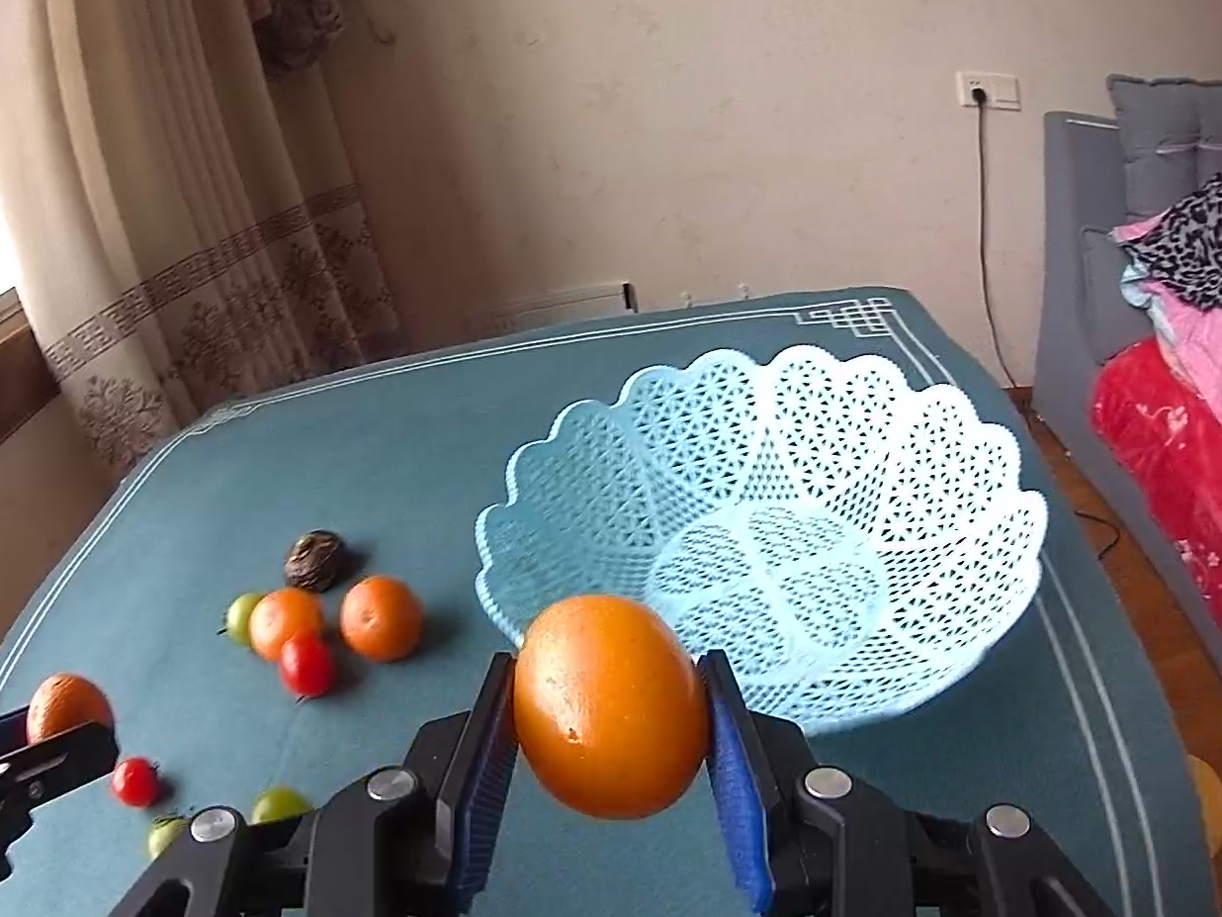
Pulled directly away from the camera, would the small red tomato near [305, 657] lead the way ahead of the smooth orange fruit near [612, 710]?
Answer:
yes
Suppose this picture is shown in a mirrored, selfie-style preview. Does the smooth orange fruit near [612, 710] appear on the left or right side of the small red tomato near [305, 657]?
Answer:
left
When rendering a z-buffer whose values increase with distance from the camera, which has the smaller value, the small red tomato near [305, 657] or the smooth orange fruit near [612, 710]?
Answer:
the smooth orange fruit
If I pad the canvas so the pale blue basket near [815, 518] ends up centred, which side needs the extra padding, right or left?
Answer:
right
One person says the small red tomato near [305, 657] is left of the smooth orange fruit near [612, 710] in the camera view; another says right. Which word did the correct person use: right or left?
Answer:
left
